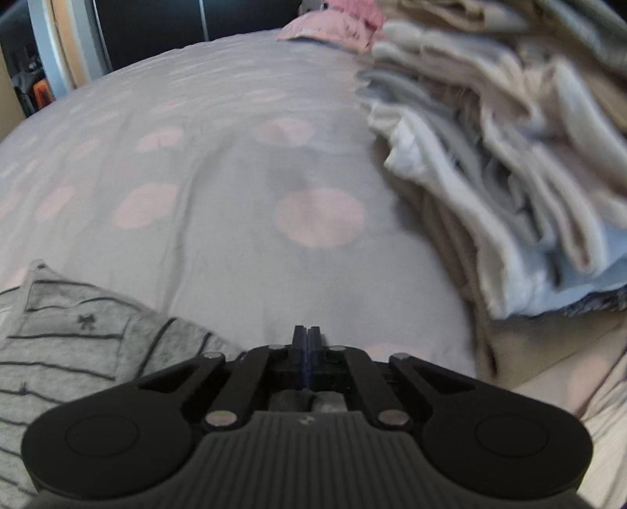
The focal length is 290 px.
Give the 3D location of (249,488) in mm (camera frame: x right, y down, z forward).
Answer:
(-10, 38, 36)

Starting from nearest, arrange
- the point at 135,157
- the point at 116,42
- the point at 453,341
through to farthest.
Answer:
1. the point at 453,341
2. the point at 135,157
3. the point at 116,42

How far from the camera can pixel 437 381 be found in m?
0.074

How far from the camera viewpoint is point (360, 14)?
49.1 centimetres

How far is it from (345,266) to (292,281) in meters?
0.032

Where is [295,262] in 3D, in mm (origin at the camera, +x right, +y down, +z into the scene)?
(-8, 3, 175)

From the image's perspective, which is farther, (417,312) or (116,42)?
(116,42)

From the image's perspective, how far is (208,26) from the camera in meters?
1.168

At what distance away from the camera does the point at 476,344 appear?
13.8 centimetres

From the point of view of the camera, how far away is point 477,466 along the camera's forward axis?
1.43 inches

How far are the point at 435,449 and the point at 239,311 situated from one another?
130 mm

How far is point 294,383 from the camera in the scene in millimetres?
88

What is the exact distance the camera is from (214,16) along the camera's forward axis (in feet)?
3.703

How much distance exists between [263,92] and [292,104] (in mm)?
65

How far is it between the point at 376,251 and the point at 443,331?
0.209 feet

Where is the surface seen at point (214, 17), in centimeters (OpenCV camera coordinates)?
(-52.3, -132.6, 113.5)

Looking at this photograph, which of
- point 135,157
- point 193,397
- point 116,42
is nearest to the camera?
point 193,397

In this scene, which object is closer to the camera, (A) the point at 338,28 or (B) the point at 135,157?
(B) the point at 135,157

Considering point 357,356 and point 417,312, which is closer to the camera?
point 357,356

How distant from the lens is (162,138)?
28.6 centimetres

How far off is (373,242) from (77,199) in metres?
0.295

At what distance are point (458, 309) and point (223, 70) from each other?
1.710ft

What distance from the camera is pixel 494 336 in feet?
0.444
